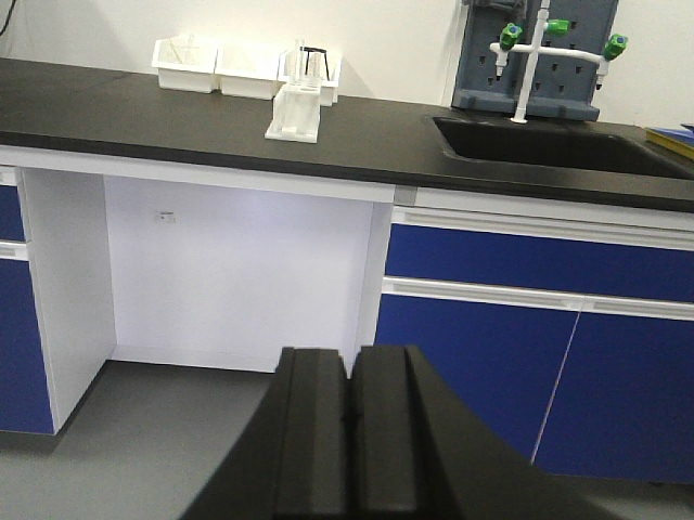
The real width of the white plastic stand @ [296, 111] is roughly 8.8 cm.
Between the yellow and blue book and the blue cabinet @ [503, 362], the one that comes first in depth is the blue cabinet.
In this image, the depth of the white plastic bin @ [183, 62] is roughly 143.1 cm.
